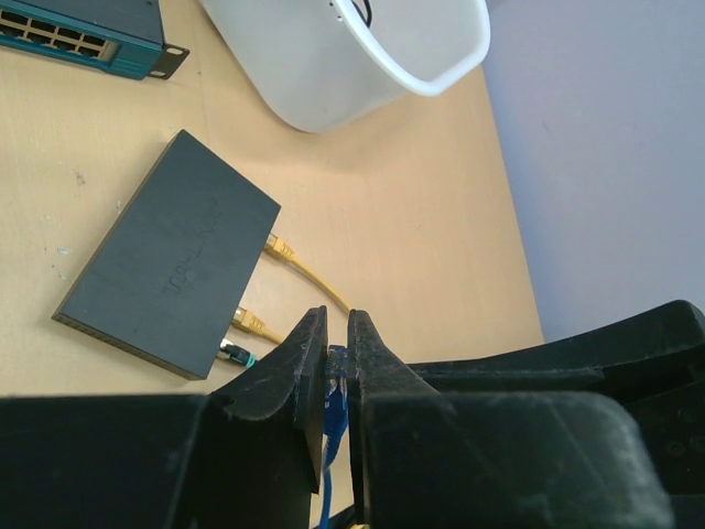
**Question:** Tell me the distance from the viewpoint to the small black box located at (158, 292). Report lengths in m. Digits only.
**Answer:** 0.28

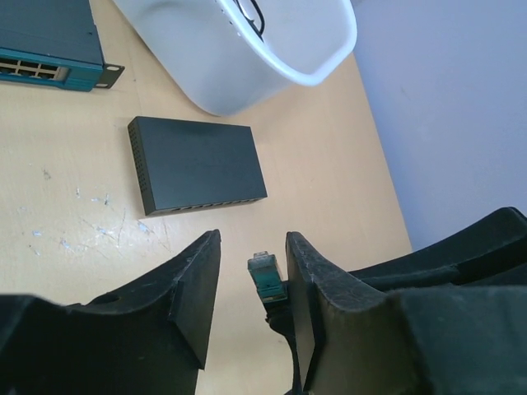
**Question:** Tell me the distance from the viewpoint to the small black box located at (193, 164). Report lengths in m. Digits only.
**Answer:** 0.35

